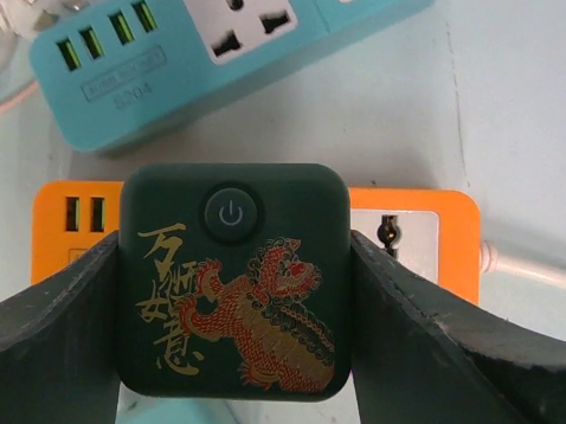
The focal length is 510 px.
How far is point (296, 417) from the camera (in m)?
0.198
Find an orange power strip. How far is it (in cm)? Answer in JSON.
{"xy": [77, 204], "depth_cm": 17.7}
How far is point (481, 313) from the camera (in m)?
0.089
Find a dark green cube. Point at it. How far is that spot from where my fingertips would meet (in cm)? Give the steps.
Where the fingertips would meet: at (235, 244), depth: about 14.9 cm
Dark green cube: at (235, 283), depth: about 10.9 cm
Forward = object depth - fingertip depth = 10.9 - 14.9 = -4.0 cm
Right of the fingertips: about 0.0 cm
Down from the fingertips: about 0.4 cm
Straight-line distance = sqrt(forward^2 + right^2 + down^2) = sqrt((-4.0)^2 + 0.0^2 + 0.4^2) = 4.0 cm
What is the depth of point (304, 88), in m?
0.199
